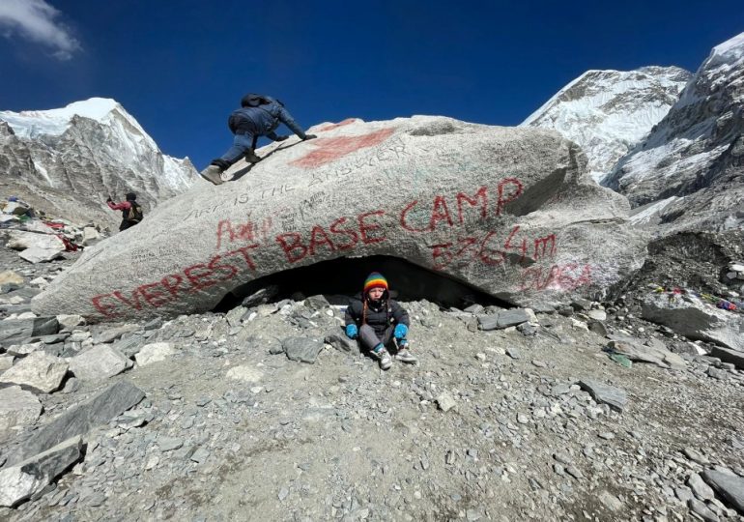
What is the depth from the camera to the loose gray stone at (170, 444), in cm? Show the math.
Edges: (158, 446), (183, 440)
True size parallel to the image plane ≈ 23.7 cm
Size in the image = √((183 − 158)² + (446 − 440)²) = 26 px
Focal length ≈ 310 px
Distance = focal length × true size / size in the image = 310 × 23.7 / 26 = 282.6 cm
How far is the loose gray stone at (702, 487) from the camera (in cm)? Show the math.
Edges: (689, 474), (712, 499)
True size parallel to the image plane ≈ 26.4 cm
Size in the image = √((712 − 689)² + (499 − 474)²) = 34 px
Distance = focal length × true size / size in the image = 310 × 26.4 / 34 = 240.7 cm
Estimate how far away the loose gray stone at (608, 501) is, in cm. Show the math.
Edges: (600, 493), (621, 509)
True size parallel to the image plane ≈ 20.5 cm
Size in the image = √((621 − 600)² + (509 − 493)²) = 26 px
Distance = focal length × true size / size in the image = 310 × 20.5 / 26 = 244.4 cm
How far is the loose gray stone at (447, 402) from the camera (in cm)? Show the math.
Edges: (436, 406), (454, 396)
True size parallel to the image plane ≈ 21.9 cm
Size in the image = √((454 − 436)² + (406 − 396)²) = 21 px
Distance = focal length × true size / size in the image = 310 × 21.9 / 21 = 323.3 cm
